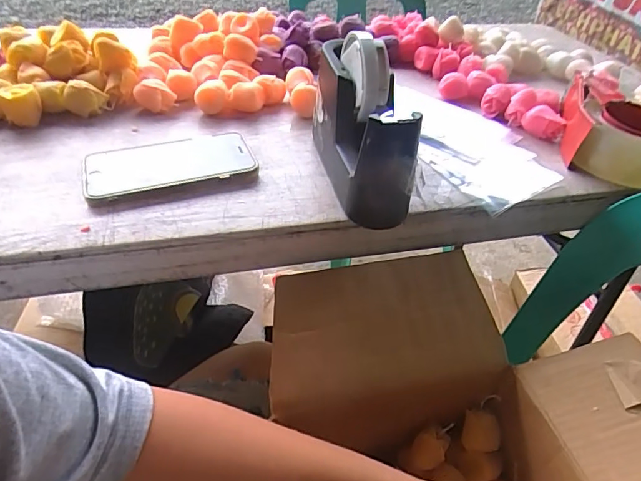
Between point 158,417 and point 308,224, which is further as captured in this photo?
point 308,224

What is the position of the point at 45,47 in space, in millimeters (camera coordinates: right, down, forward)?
(-320, -225, 556)

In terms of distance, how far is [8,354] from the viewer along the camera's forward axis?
25.3 centimetres

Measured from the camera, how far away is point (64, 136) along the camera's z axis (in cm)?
51.0

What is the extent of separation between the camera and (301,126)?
0.562m

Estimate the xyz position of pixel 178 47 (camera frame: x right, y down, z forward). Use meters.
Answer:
(-0.194, -0.265, 0.649)

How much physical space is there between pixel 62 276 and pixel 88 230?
1.65 inches

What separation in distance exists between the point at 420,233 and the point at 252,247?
0.164 m

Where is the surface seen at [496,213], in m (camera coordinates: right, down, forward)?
(0.173, -0.027, 0.462)

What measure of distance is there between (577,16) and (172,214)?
259.1 centimetres

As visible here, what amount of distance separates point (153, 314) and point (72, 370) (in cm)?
35.8

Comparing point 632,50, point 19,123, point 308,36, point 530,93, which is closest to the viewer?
point 19,123

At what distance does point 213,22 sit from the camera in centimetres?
68.3

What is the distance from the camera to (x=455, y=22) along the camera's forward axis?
73.3 cm

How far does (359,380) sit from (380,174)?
182mm

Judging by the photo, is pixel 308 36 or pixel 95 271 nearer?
pixel 95 271

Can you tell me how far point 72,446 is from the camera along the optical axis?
0.271 m

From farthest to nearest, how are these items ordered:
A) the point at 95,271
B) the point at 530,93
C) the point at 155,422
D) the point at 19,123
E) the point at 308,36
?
1. the point at 308,36
2. the point at 530,93
3. the point at 19,123
4. the point at 95,271
5. the point at 155,422

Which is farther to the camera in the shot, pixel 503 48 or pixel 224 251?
pixel 503 48

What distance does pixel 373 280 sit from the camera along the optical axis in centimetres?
44.7

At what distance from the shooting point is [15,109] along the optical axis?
0.512m

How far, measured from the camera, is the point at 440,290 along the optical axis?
45.6 cm

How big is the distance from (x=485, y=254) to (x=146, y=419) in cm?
133.8
